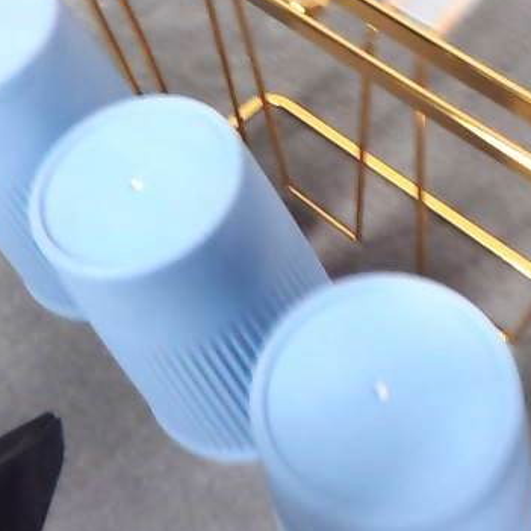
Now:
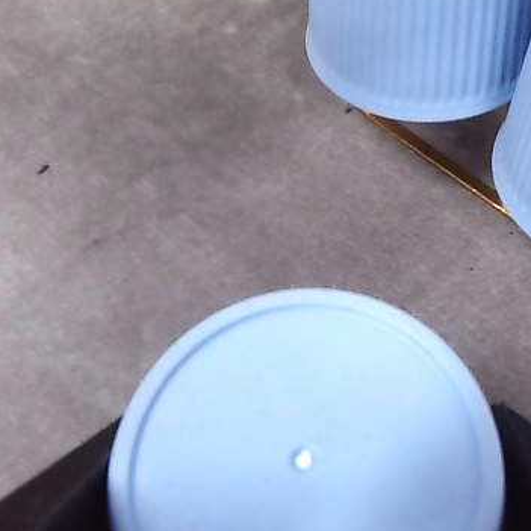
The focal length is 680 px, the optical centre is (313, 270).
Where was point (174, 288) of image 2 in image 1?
out of view
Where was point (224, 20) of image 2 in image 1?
hidden
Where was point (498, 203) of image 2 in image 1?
hidden
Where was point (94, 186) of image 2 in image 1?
out of view
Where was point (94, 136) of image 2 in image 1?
out of view
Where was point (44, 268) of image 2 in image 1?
out of view
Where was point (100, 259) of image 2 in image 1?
out of view
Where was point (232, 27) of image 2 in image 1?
hidden
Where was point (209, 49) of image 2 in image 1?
out of view
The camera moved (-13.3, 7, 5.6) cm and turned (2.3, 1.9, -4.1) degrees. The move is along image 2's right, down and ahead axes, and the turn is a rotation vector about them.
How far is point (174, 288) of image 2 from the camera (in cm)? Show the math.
Same point in image 1: out of view, so can't triangulate
Estimated depth ≈ 23.9 cm
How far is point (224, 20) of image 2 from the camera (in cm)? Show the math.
Same point in image 1: hidden, so can't triangulate
Estimated depth ≈ 30.0 cm
